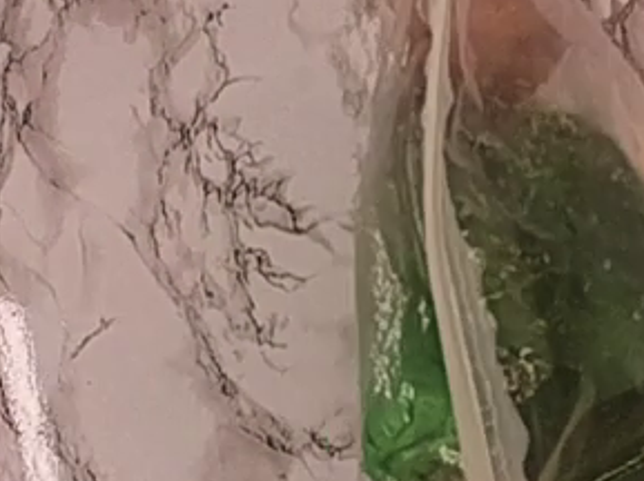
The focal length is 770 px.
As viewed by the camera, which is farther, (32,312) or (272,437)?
(32,312)

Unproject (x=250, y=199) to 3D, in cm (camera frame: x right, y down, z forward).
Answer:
(-3.4, -2.0, 36.5)

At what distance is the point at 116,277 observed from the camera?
35.3 centimetres

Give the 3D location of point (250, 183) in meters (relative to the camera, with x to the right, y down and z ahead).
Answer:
(-0.034, -0.027, 0.369)

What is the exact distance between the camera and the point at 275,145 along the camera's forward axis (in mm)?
377

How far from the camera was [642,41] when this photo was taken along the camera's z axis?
0.395 metres

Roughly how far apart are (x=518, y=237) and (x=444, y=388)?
0.121 feet

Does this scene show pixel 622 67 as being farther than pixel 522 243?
Yes

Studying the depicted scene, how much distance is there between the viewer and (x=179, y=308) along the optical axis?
0.345m

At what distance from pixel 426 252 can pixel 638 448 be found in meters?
0.067

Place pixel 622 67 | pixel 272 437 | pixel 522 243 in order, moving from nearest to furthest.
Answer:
1. pixel 522 243
2. pixel 272 437
3. pixel 622 67

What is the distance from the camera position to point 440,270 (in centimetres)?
14.9

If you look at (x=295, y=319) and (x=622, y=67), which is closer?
(x=295, y=319)

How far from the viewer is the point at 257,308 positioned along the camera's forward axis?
34.3cm

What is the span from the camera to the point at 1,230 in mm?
366

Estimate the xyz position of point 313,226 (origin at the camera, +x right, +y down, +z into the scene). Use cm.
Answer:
(-0.4, -0.7, 35.8)

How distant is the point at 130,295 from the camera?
0.349 m

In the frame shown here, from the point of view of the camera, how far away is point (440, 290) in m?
0.148

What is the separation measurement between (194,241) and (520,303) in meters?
0.227

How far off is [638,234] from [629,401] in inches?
1.57

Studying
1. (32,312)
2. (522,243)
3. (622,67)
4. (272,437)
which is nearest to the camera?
(522,243)

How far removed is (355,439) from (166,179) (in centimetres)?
15.5

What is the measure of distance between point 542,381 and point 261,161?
9.58 inches
